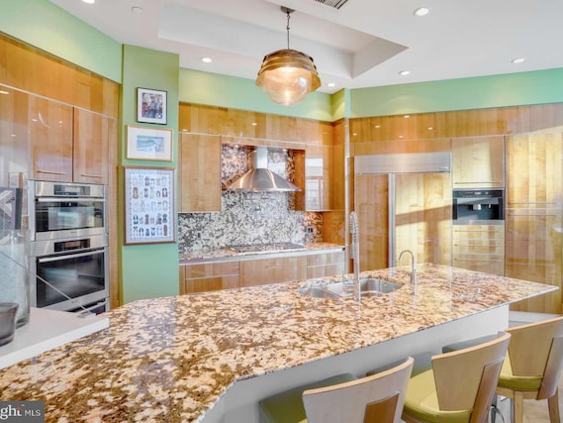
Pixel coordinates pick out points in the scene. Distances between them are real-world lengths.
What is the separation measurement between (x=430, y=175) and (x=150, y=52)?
3410 millimetres

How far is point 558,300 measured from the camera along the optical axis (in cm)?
345

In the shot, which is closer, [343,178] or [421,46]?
[421,46]

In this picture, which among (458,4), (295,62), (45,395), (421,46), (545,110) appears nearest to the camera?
(45,395)

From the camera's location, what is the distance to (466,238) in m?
3.72

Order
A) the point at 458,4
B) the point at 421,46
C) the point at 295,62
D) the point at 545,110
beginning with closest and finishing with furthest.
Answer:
the point at 295,62, the point at 458,4, the point at 421,46, the point at 545,110

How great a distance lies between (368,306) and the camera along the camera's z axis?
157 centimetres

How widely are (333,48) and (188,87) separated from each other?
5.75 ft

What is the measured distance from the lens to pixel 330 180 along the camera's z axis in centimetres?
432

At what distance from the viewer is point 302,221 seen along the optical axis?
450 cm

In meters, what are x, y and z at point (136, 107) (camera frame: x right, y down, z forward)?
(-1.36, -0.97, 2.93)

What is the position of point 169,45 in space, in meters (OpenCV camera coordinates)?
(-1.04, -1.55, 2.90)

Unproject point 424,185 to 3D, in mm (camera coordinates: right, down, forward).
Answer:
(1824, -327, 3822)

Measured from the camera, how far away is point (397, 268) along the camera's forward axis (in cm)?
251

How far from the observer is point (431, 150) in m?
3.79

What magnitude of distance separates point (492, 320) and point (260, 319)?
1.60 meters

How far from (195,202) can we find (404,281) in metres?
2.36

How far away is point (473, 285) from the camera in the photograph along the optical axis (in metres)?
1.94

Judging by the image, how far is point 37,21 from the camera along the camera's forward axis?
7.41ft

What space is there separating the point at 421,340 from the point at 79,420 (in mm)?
1547

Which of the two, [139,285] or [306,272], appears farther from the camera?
[306,272]

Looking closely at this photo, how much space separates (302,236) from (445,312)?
3.07 m

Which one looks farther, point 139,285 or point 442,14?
point 139,285
